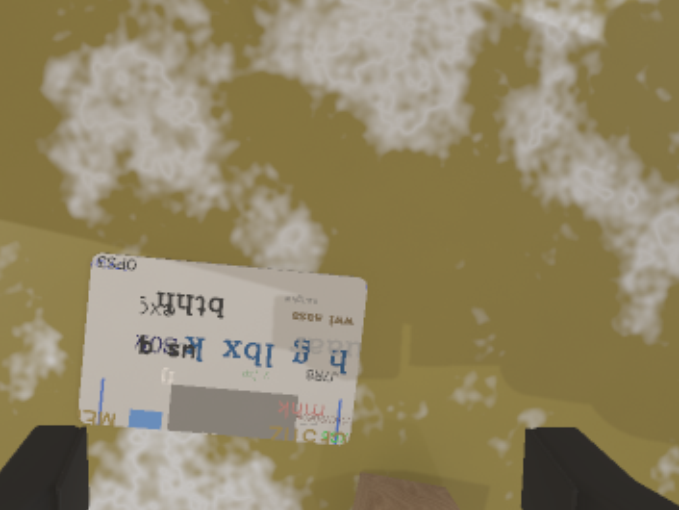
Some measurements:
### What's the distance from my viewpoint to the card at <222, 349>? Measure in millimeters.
I'd estimate 246 mm.

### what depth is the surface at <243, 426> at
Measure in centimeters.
Roughly 25.1 cm from the viewpoint.

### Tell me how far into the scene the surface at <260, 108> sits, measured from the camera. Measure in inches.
9.3 in, roughly.

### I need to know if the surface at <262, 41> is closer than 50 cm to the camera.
Yes

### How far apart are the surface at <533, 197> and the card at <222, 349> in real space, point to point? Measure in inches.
I'd say 4.3 in.

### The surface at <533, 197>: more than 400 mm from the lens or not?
No

